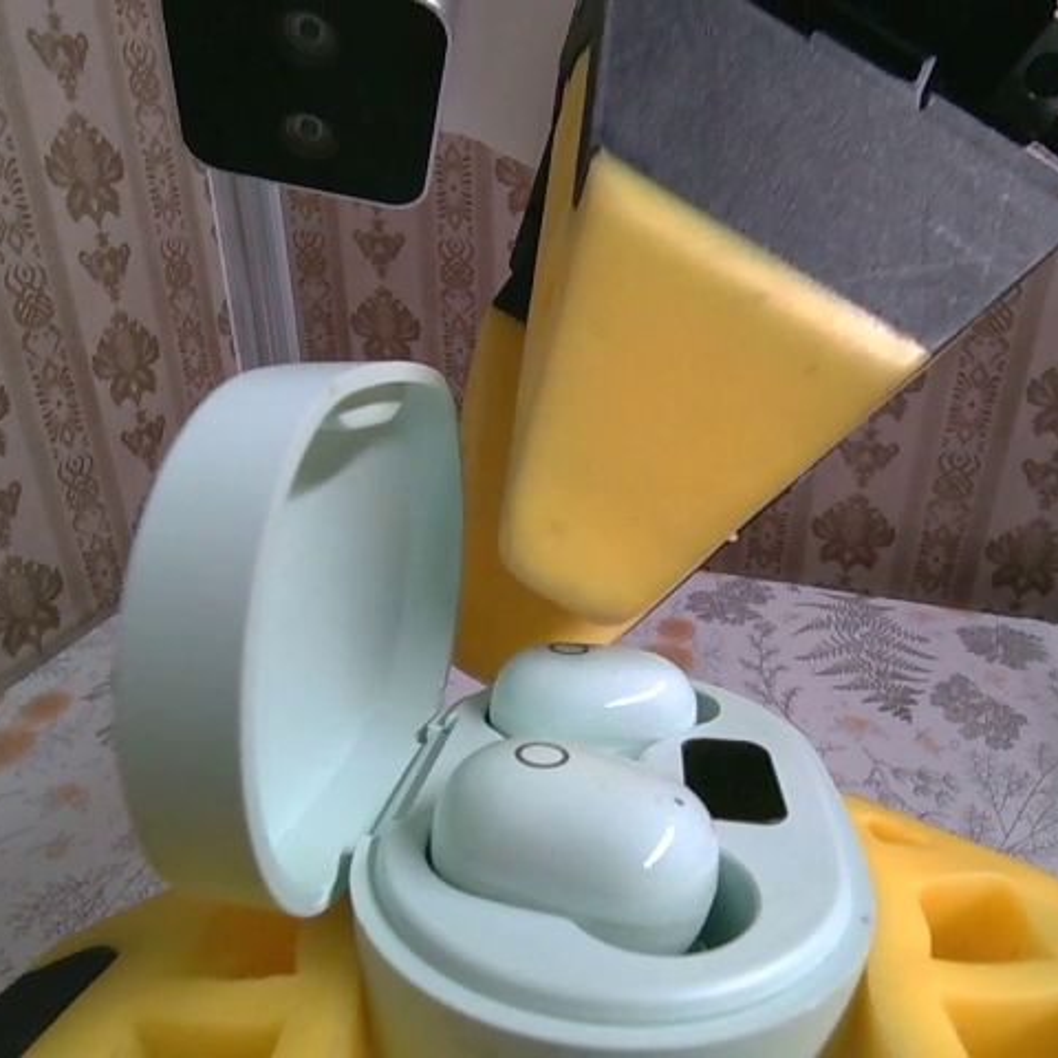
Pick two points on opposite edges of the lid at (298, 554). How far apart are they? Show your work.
Physical size ~ 3.6 cm
Opposite edges: (241, 899), (330, 365)
Size in the image = sqrt((330 - 241)**2 + (899 - 365)**2) = 541 px
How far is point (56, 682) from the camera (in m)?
0.552
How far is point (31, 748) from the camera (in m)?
0.497
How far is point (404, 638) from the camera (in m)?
0.095
